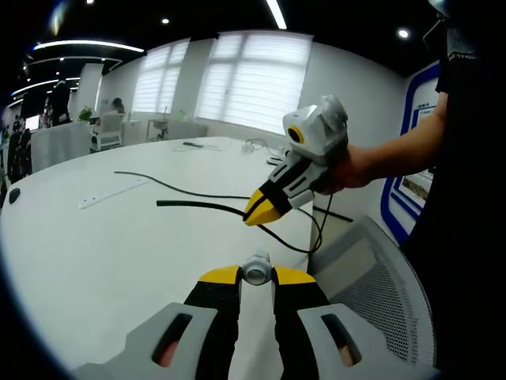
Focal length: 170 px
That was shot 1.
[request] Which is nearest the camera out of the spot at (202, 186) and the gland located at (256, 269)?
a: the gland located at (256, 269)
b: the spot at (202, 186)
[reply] a
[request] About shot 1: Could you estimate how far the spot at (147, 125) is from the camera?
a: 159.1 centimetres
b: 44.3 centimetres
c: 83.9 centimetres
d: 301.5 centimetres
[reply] d
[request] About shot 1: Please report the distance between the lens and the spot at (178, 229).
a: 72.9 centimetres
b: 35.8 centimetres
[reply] b
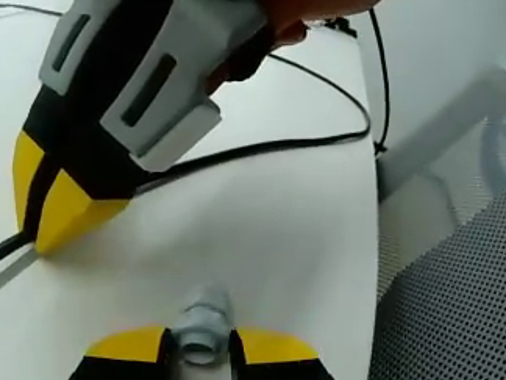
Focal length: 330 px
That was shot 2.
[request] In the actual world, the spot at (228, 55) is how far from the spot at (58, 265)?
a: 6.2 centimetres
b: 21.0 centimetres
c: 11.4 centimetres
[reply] c
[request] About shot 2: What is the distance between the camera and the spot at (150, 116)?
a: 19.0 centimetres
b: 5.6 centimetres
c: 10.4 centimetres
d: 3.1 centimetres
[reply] c
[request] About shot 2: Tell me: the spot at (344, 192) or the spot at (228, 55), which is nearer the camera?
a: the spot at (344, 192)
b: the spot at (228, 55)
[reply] b
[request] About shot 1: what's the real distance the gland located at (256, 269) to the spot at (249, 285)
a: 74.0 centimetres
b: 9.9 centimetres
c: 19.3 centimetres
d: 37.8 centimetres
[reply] c
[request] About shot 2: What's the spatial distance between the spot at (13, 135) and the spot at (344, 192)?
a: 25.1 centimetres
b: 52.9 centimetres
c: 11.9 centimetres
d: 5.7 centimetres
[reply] a
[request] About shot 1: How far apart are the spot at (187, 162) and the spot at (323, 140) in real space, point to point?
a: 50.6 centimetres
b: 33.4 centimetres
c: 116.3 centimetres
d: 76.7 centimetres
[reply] d
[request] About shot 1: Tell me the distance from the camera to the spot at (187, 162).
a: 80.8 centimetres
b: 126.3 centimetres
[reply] a
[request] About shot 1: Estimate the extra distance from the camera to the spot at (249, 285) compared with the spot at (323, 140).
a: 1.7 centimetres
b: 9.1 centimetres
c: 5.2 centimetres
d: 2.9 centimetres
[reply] b
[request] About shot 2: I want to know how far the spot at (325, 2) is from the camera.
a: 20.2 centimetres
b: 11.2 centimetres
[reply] b
